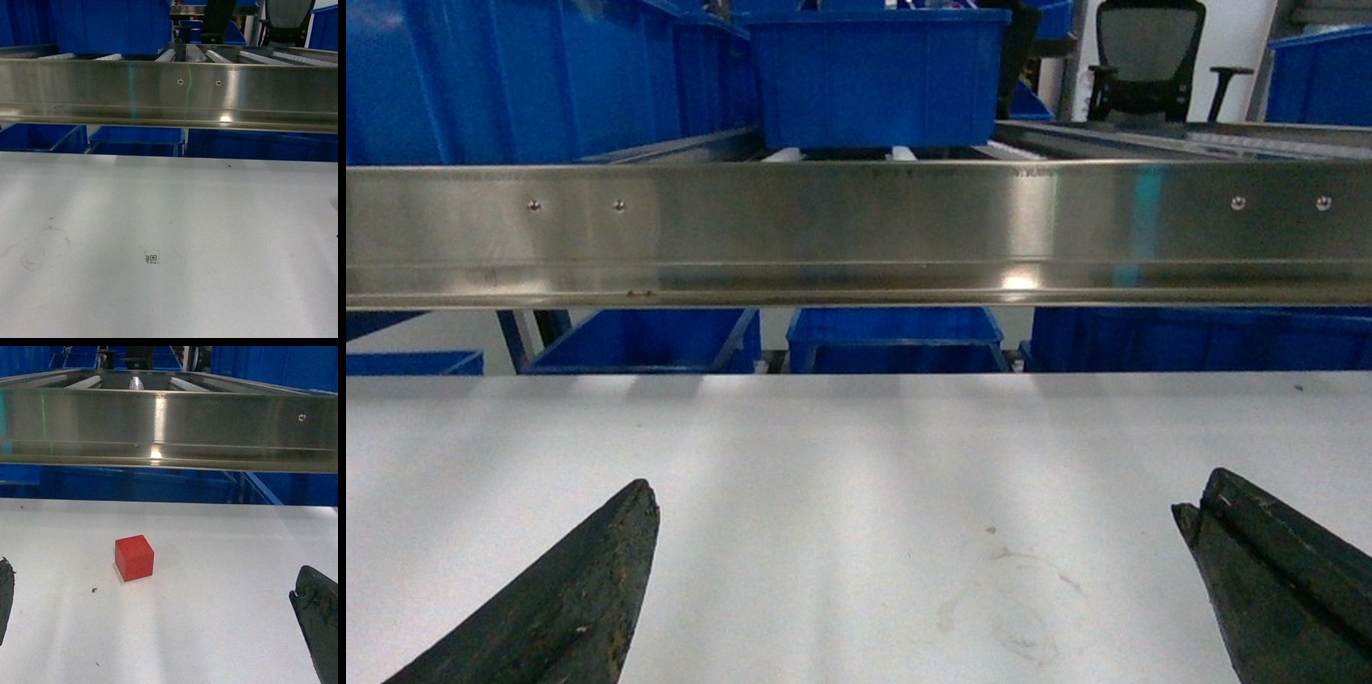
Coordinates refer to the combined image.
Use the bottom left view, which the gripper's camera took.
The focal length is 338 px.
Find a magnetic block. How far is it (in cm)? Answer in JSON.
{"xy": [135, 557], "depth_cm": 36.3}
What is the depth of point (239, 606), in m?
0.353
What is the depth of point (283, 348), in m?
0.848
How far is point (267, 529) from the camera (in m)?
0.477
